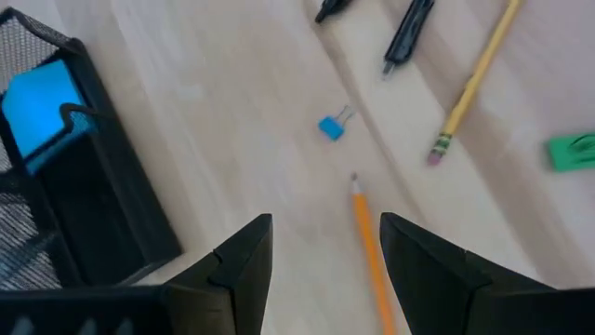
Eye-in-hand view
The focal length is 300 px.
Input: If a box is put right beside the yellow pencil near (461, 108) on its left-hand side in the picture, is it horizontally closer to the slim orange pencil near (360, 204) than the yellow pencil near (461, 108) is?
Output: Yes.
Input: In a y-up frame laid over the photo, is the y component of the offset vector from the yellow pencil near (461, 108) toward the slim orange pencil near (360, 204) positive or negative?
Output: Negative.
Input: If the picture were mirrored top-to-bottom, would the slim orange pencil near (360, 204) then sit nearer the bottom edge than the yellow pencil near (461, 108)?
Output: No.
Input: If a robot used the slim orange pencil near (360, 204)'s position as its estimate of where the yellow pencil near (461, 108) is, which way would that estimate be off in the image, right or left?
Output: Left.
